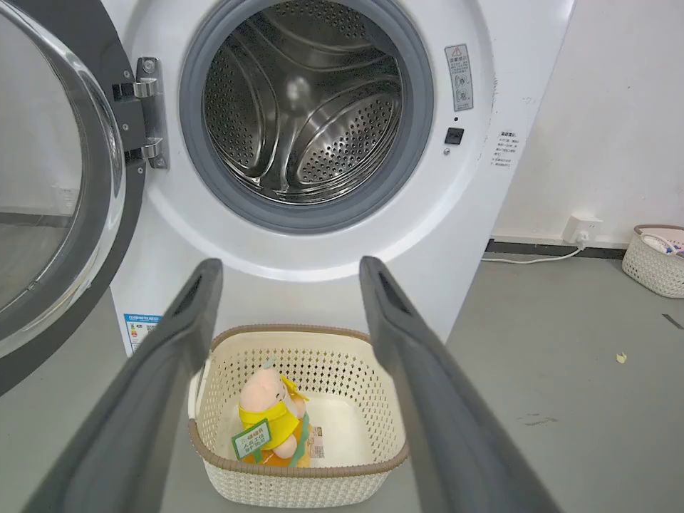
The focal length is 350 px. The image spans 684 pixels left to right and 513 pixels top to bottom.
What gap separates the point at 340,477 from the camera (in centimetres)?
41.4

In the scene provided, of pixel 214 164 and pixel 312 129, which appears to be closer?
pixel 214 164

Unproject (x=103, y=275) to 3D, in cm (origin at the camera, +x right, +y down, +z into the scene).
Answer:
(-29.4, 2.4, 39.3)

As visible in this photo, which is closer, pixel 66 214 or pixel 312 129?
pixel 66 214

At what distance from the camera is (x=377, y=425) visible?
0.559 meters

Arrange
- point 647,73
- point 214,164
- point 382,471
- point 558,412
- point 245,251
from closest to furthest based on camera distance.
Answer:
point 382,471 < point 214,164 < point 245,251 < point 558,412 < point 647,73

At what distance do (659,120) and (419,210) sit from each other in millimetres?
1025

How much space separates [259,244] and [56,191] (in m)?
0.283

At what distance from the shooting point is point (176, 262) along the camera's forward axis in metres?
0.521

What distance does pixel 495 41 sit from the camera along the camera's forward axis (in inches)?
16.64

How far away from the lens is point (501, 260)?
48.36 inches

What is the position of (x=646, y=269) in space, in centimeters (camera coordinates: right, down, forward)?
(95.5, 4.1, 117.9)

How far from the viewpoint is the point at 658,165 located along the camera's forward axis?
115.4 cm

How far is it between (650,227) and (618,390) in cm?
74.1

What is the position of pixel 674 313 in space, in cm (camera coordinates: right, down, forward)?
(95.6, 16.3, 108.0)

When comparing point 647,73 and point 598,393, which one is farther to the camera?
point 647,73

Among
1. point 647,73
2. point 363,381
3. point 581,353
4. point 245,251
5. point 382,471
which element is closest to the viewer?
point 382,471

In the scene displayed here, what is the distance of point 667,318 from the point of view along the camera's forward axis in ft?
3.469

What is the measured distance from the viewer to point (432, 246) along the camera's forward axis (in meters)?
0.563

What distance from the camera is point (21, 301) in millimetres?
305

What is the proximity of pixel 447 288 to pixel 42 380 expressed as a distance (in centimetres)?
75.5

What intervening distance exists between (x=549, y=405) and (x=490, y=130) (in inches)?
22.58

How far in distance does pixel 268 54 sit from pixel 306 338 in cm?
55.2
